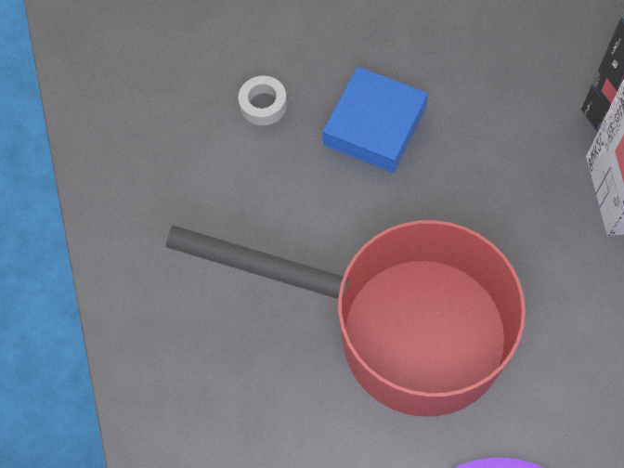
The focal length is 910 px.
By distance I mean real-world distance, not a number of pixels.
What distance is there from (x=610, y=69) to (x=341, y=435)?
455mm

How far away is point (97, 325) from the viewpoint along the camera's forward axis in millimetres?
940

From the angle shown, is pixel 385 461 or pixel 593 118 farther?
pixel 593 118

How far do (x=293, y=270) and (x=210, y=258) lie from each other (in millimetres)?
78

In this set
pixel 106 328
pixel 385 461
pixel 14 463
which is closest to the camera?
pixel 385 461

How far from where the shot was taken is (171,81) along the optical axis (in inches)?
41.53

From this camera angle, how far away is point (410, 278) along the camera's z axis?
94.1cm

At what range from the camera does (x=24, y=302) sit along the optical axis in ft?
6.220

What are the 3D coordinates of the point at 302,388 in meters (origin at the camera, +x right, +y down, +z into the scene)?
(-0.010, 0.154, 0.904)

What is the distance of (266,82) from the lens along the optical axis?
1.026 meters

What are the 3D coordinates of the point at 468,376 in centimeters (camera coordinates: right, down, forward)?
(15.4, 14.0, 89.8)

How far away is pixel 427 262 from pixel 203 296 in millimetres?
236

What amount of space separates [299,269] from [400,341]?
14.4 cm

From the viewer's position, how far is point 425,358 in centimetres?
90.7

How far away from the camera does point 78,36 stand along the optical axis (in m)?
1.086

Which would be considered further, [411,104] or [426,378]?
[411,104]

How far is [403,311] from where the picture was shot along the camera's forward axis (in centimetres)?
92.7

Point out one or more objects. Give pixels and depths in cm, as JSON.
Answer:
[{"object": "pot", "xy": [407, 309], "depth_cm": 92.8}, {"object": "box", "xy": [375, 119], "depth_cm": 98.6}]
